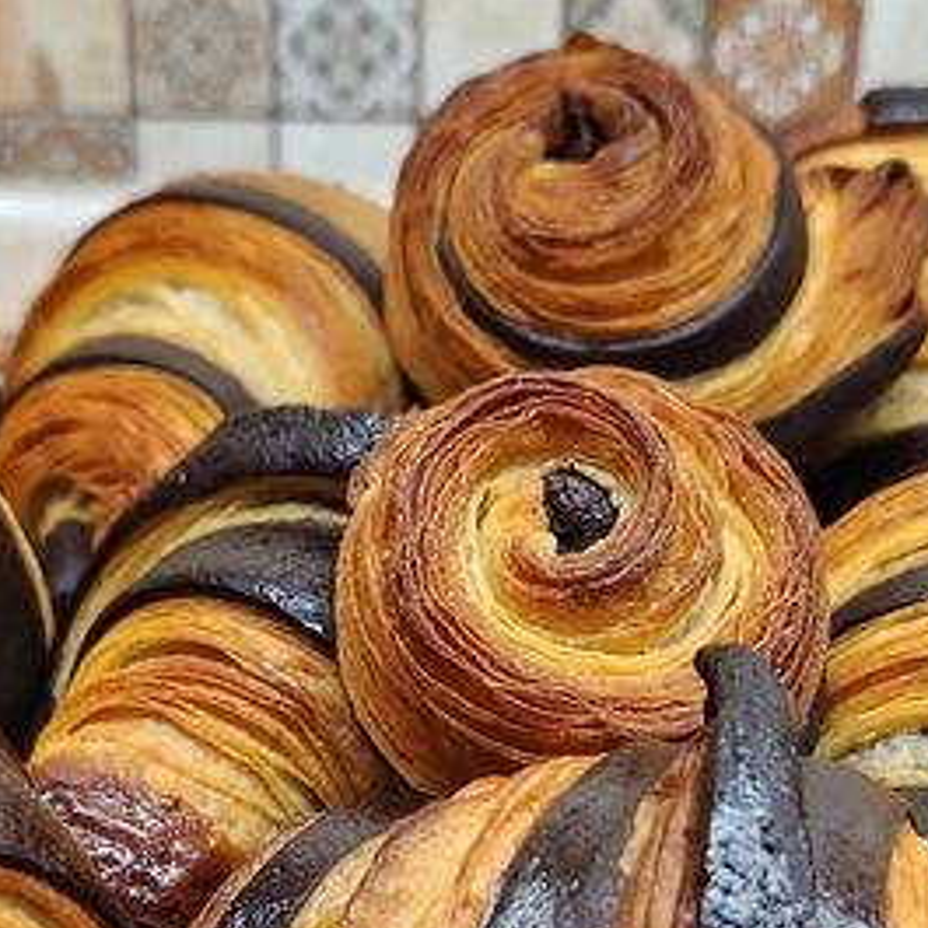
In the real scene, the baked pastry at <208, 663> and point <50, 506> are separated by 11.7 centimetres, point to point.
Relative to the camera, point <50, 506> sits at a depth of 61.8 centimetres.
The direct distance between point <232, 243> and point <740, 169> works out to 10.8 centimetres.
The scene depth at the baked pastry at <208, 663> is 51.3 centimetres.
The estimated depth of point <36, 667> from the camera is 56.3 centimetres.
Measured from the camera, point <740, 169> is 56.6 centimetres away.
